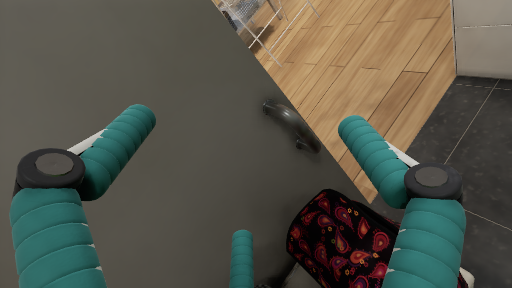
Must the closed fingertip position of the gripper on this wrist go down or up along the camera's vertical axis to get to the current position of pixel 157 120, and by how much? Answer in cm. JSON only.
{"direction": "up", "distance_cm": 4.6}

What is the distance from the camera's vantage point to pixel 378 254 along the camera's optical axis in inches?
14.10

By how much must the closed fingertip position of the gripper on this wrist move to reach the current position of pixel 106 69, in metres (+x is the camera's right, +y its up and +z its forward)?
(-0.172, 0.101, 0.149)

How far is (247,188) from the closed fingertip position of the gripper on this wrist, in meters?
0.346

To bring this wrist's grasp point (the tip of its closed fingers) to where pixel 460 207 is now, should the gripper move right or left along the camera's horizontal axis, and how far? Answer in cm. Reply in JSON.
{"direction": "right", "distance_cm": 6.0}

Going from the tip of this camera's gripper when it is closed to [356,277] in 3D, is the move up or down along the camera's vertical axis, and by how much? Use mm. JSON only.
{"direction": "down", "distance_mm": 192}

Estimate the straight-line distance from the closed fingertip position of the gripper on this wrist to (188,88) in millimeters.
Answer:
247

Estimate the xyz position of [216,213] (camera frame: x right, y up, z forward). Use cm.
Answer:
(-7.5, -13.1, 44.3)

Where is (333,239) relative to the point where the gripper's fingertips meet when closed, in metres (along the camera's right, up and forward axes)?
(0.138, -0.150, 0.272)

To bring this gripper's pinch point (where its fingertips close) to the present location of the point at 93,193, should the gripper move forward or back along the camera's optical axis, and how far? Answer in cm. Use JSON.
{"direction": "back", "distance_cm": 5.9}

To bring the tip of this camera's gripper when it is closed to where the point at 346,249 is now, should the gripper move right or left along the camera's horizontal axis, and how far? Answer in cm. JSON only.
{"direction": "right", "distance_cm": 15.3}

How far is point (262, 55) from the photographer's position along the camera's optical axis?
2.647m

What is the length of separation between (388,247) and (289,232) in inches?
6.88

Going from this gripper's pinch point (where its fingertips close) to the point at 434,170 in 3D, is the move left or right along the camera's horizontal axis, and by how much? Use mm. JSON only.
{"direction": "right", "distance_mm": 58}

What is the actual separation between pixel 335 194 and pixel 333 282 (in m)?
0.143

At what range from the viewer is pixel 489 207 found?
0.890 metres

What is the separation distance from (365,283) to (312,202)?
15.3 cm

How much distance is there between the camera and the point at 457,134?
3.550 ft

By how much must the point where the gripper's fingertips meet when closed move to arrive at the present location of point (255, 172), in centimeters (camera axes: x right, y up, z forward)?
(0.4, -4.3, 33.5)

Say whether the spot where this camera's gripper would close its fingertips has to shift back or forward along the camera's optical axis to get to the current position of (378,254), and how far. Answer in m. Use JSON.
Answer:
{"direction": "forward", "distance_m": 0.229}
